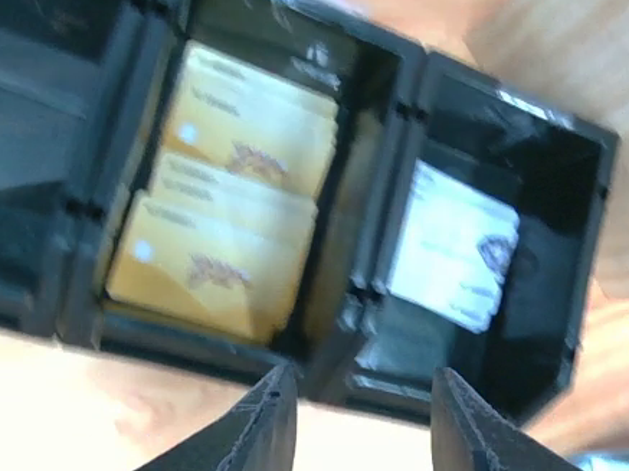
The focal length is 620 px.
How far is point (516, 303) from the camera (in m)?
0.375
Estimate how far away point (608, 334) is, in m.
0.426
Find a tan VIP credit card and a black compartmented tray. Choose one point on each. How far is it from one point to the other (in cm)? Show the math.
Tan VIP credit card: at (193, 186), depth ≈ 32.4 cm
Black compartmented tray: at (516, 147), depth ≈ 36.1 cm
Offset in the image plane ≈ 17.9 cm
Depth offset = 36.1 - 32.4 = 3.7 cm
Total distance = √(offset in the image plane² + depth offset²) = √(17.9² + 3.7²) = 18.3 cm
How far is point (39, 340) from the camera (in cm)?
28.2
